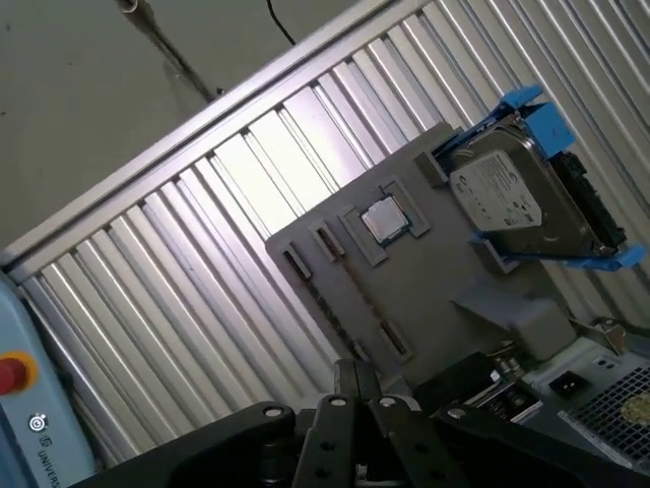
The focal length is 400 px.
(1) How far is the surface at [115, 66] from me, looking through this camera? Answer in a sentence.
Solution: The surface at [115, 66] is at a depth of 106.5 cm.
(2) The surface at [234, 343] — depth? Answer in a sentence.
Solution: The surface at [234, 343] lies at roughly 38.2 cm from the camera.
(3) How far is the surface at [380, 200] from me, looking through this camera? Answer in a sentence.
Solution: The depth of the surface at [380, 200] is 36.0 cm.
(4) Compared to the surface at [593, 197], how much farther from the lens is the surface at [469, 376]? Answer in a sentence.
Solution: Compared with the surface at [593, 197], the surface at [469, 376] is farther from the lens by 9.4 cm.
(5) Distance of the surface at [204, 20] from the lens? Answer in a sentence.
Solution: Measured from the camera, the surface at [204, 20] is 100.3 cm away.
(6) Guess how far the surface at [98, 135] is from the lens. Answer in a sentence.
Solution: Along the camera's viewing axis, the surface at [98, 135] is 107.1 cm out.
